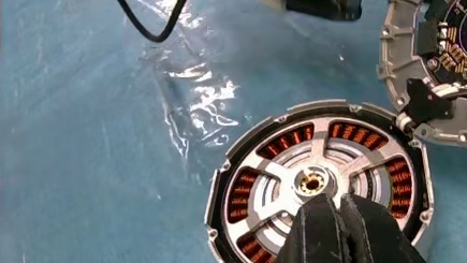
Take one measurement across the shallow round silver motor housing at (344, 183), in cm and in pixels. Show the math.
Physical span ≈ 9.0 cm
Opposite edges: (207, 210), (429, 167)
Span in the image = √((429 - 207)² + (210 - 167)²) = 226 px
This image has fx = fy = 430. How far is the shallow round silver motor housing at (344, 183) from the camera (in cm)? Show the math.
Distance = focal length · physical span / span in the image = 430 · 9.0 / 226 = 17.1 cm
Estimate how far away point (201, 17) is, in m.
0.334
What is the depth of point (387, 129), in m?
0.180
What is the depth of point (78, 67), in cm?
34.4
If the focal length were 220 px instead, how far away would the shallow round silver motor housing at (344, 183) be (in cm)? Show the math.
Distance = focal length · physical span / span in the image = 220 · 9.0 / 226 = 8.8 cm
